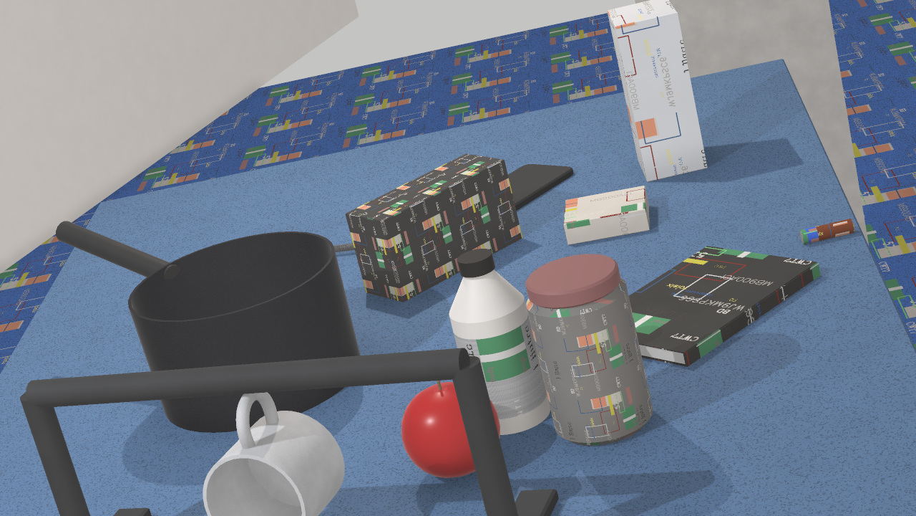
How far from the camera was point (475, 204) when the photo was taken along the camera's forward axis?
202.2 centimetres

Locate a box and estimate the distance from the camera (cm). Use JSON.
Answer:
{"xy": [658, 89], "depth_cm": 210.5}

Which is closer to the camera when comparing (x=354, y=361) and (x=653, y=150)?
(x=354, y=361)

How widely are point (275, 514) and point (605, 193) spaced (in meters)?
0.67

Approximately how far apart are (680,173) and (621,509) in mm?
723

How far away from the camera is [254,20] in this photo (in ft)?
21.42

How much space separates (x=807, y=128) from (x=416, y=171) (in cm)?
47.9

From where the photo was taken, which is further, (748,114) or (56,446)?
(748,114)

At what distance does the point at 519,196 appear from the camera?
2.17m

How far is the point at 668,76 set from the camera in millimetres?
2100

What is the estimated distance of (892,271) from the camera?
157.82 inches

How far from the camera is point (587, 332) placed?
155.0 cm

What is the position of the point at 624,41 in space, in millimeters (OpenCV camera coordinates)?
(178, -232, 2084)

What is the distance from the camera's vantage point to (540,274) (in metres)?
1.59

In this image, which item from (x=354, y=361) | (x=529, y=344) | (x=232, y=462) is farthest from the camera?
(x=529, y=344)

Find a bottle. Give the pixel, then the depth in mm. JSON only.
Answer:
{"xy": [499, 342], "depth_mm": 1618}

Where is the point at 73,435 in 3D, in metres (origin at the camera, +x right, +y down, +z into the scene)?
(-0.367, 0.169, 1.858)

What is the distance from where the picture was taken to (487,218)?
6.676ft

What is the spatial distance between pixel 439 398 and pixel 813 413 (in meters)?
0.30
